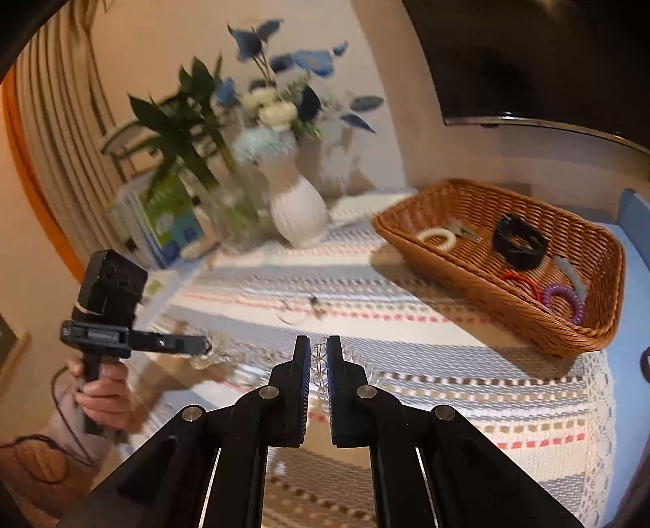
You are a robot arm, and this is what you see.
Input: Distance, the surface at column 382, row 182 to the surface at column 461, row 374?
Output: about 37.6 cm
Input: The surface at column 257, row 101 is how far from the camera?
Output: about 29.5 cm
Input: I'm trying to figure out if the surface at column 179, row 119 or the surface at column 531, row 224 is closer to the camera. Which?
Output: the surface at column 531, row 224
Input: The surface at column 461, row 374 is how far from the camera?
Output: about 17.6 cm
